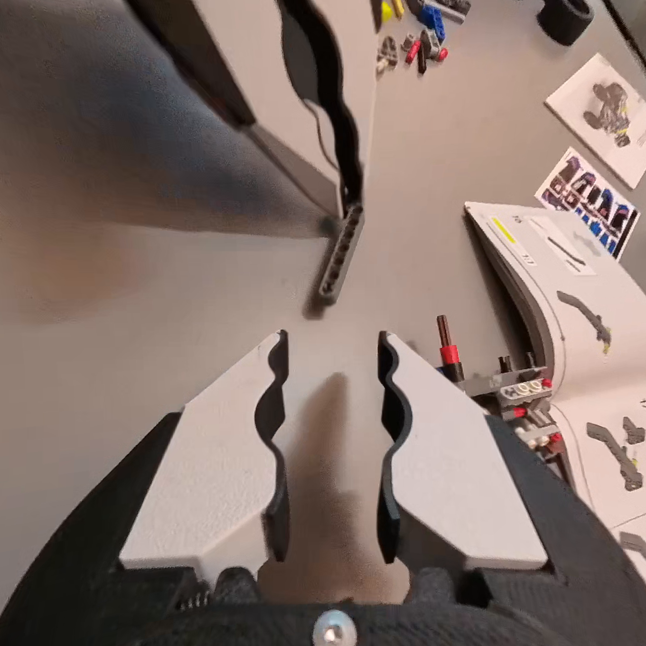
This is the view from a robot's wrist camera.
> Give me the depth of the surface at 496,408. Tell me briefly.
6.9 inches.
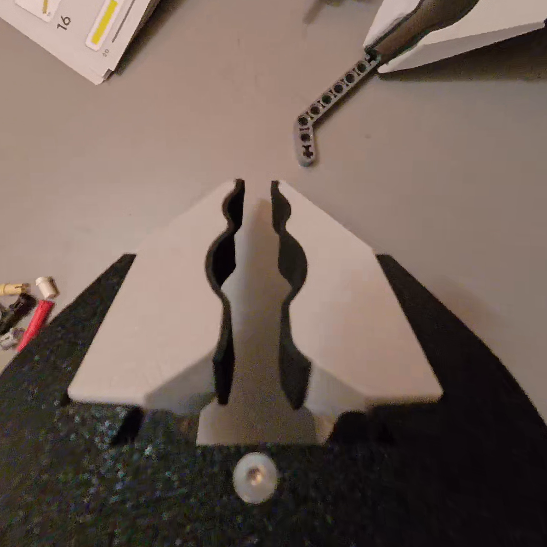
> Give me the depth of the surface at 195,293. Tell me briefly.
3.4 inches.
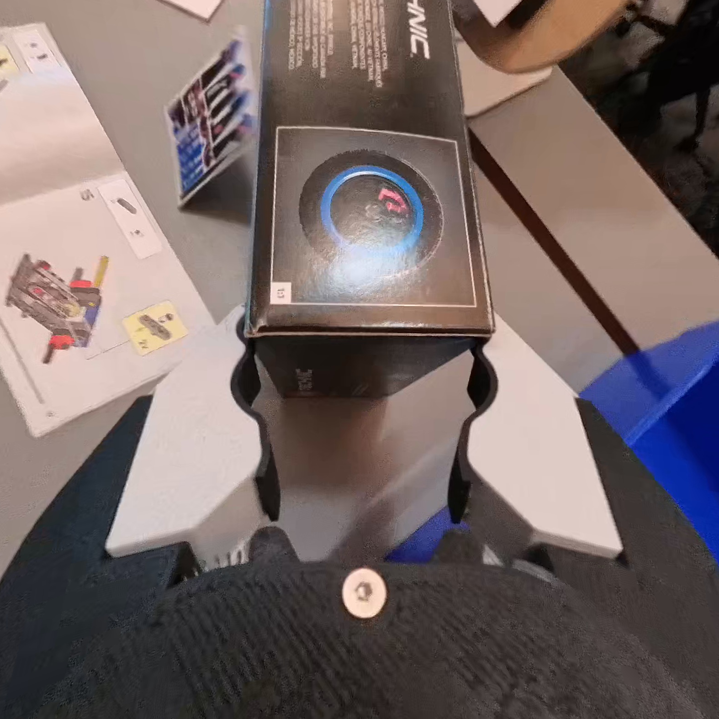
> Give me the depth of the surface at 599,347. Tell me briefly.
11.8 inches.
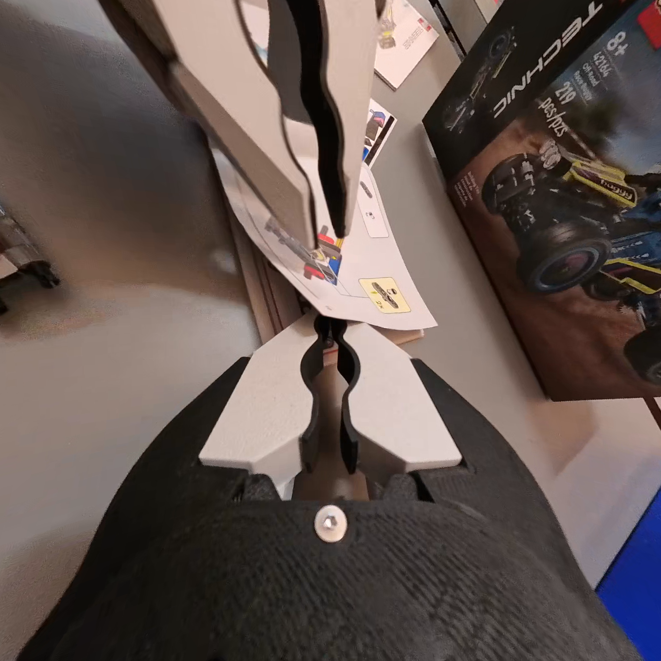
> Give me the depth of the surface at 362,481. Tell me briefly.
5.5 inches.
